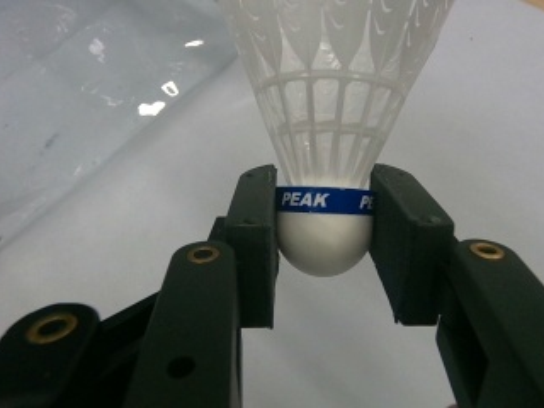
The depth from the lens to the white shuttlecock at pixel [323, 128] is 8.7 centimeters.
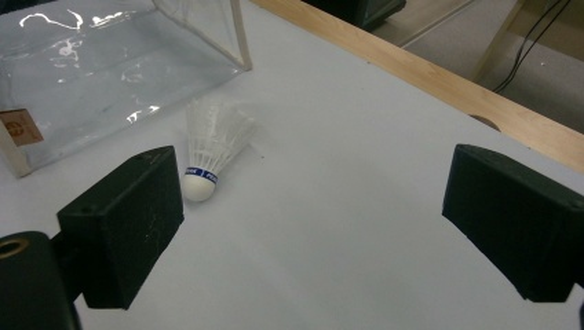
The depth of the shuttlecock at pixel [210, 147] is 25.5 centimeters.
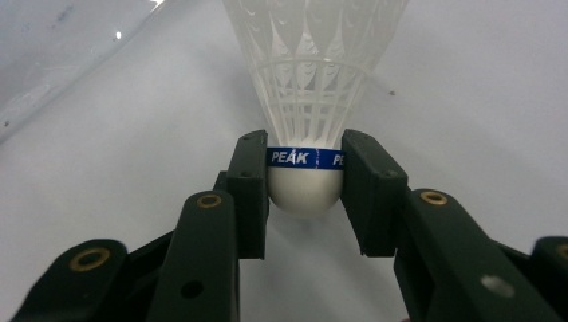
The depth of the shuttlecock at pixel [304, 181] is 8.1 centimeters.
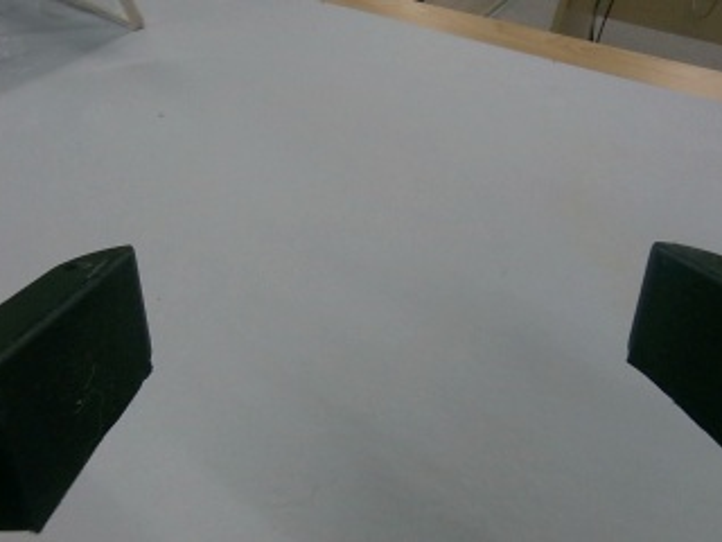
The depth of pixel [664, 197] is 25.1 centimeters.
